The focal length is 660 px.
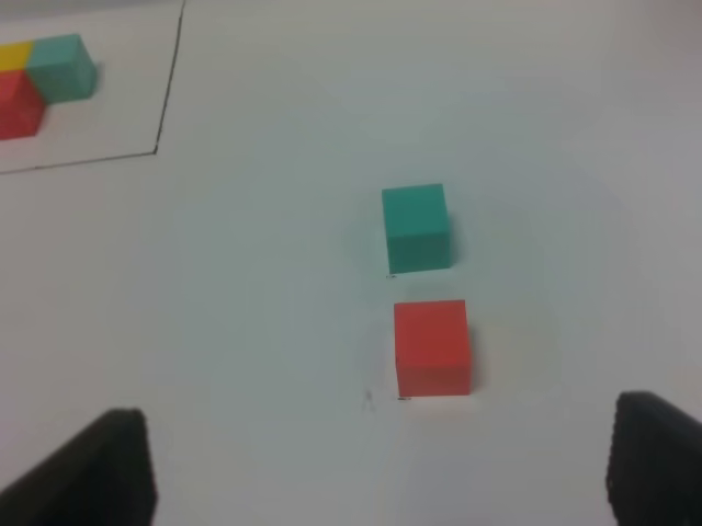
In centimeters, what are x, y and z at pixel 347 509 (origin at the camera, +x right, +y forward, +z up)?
(-0.1, 33.0, -12.0)

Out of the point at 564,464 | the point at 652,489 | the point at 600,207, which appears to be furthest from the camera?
the point at 600,207

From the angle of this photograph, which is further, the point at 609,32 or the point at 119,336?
the point at 609,32

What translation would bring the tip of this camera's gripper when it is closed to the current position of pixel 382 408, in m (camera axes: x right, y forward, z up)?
(0.014, 0.243, -0.047)

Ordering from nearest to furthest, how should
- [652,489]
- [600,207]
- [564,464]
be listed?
[652,489], [564,464], [600,207]

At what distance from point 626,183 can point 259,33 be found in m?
0.354

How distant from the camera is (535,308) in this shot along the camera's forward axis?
389mm

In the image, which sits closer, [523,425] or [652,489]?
[652,489]

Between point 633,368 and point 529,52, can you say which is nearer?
point 633,368

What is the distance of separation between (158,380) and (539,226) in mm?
255

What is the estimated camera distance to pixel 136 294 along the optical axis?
434 millimetres

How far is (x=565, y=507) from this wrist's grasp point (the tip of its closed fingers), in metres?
0.235

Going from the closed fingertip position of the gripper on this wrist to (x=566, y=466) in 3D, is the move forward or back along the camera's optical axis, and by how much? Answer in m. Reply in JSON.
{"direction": "forward", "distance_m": 0.209}

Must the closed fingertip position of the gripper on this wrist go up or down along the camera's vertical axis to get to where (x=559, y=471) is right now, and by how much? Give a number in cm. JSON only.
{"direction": "down", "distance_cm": 7.0}

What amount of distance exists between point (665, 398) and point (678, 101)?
24.4 centimetres

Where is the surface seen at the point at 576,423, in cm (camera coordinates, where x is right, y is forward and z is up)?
(11.7, 34.2, -8.0)

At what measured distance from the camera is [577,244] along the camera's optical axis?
1.358ft

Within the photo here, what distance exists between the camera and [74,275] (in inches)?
17.76

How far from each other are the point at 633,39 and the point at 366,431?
390 millimetres

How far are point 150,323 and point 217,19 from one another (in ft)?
1.140

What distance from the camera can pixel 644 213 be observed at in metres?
0.422

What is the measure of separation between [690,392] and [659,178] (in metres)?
0.158

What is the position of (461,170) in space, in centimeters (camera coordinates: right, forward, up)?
(8.0, 46.8, 6.9)

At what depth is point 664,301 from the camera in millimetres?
380

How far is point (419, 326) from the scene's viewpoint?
0.351 meters

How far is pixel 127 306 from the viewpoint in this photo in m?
0.429

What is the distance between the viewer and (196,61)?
59.3 cm
